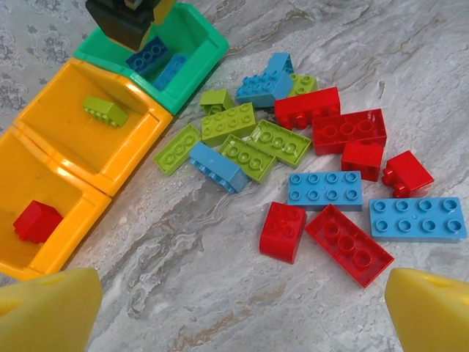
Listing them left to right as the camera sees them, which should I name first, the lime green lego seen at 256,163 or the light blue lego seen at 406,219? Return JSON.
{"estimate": "the lime green lego"}
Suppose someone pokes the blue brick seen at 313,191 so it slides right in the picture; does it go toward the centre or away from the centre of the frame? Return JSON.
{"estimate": "away from the centre"}
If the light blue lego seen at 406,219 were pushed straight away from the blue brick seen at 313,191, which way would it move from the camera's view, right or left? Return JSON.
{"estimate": "right"}
